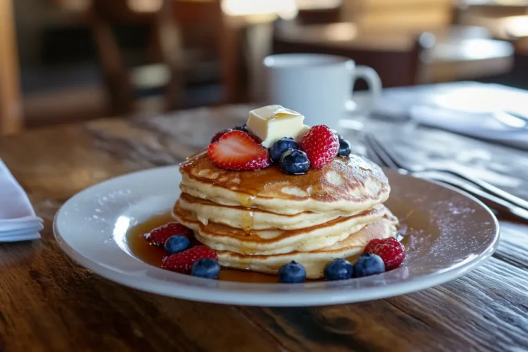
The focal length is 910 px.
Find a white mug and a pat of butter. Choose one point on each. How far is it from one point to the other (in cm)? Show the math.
White mug: at (317, 85), depth ≈ 82.7 cm
Pat of butter: at (276, 124), depth ≈ 56.0 cm
Offset in the image plane ≈ 6.5 cm
Depth offset = 82.7 − 56.0 = 26.7 cm
Distance = √(offset in the image plane² + depth offset²) = √(6.5² + 26.7²) = 27.5 cm
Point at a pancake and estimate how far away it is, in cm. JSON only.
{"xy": [276, 236], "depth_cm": 53.2}
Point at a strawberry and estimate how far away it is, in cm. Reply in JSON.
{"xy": [238, 152], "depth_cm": 55.0}
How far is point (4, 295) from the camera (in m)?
0.50
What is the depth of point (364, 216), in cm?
55.1
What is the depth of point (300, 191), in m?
0.53
